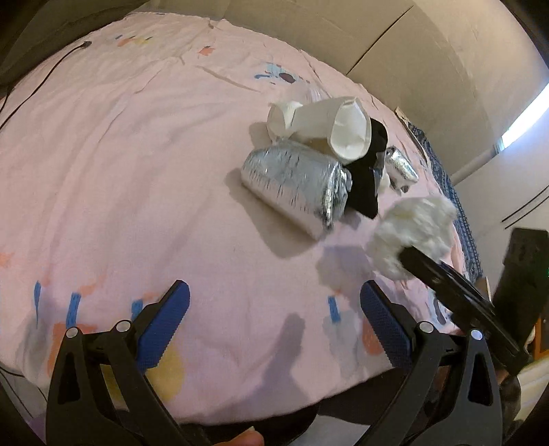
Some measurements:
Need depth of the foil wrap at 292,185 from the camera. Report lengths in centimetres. ~15.0 cm.
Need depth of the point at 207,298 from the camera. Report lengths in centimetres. ~12.0 cm.
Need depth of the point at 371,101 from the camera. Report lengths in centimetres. ~64.9 cm.
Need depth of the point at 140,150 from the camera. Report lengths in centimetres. ~14.4 cm.
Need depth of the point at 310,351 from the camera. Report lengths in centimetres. ~12.7 cm.
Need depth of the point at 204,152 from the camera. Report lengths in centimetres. ~17.4 cm.
